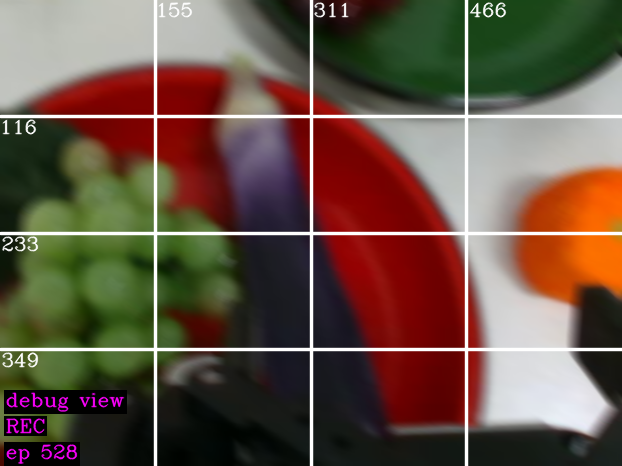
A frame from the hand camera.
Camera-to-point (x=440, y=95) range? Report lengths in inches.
12.6 inches, roughly.
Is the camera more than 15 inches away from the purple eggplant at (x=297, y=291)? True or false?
False
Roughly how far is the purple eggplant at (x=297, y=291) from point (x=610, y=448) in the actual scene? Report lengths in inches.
Estimated: 7.2 inches.
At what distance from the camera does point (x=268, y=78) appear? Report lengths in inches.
12.4 inches or so.
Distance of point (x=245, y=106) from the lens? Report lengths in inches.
It's 11.5 inches away.
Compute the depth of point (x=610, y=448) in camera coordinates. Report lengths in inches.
4.1 inches or so.
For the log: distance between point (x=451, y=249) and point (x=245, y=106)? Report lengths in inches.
About 4.1 inches, straight-line.
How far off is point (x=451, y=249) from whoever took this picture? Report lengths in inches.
Somewhere near 11.8 inches.
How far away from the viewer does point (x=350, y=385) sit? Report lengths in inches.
It's 10.7 inches away.
